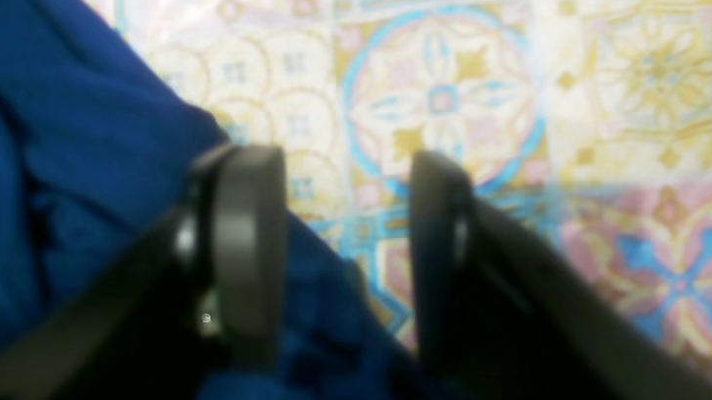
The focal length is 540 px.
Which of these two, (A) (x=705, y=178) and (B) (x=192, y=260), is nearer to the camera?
(B) (x=192, y=260)

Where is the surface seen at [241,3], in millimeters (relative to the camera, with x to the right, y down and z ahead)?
(-53, -89, 246)

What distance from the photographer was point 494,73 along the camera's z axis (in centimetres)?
23.6

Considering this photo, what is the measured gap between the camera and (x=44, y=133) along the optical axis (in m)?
0.210

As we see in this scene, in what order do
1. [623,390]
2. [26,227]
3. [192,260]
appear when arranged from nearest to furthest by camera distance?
[623,390], [192,260], [26,227]

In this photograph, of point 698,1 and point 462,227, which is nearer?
point 462,227

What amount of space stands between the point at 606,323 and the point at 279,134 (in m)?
0.187

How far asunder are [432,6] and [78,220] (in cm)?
17.3

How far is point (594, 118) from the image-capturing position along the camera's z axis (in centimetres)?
23.1

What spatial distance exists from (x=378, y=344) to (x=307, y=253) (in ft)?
0.144

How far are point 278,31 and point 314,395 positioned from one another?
0.513ft

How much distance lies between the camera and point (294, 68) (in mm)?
242

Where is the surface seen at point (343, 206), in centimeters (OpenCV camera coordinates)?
(-0.6, 0.3, 23.3)

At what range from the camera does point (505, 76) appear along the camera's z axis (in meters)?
0.235

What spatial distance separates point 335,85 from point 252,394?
0.133 meters

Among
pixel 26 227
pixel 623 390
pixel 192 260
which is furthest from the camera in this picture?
pixel 26 227

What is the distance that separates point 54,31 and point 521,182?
0.207m

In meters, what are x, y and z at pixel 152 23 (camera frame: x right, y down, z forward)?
(-0.094, -0.081, 0.247)

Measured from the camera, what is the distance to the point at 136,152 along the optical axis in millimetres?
207

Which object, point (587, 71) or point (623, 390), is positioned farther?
point (587, 71)

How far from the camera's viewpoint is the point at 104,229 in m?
0.205

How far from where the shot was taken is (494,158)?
0.232 meters

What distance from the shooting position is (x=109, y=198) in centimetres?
20.5
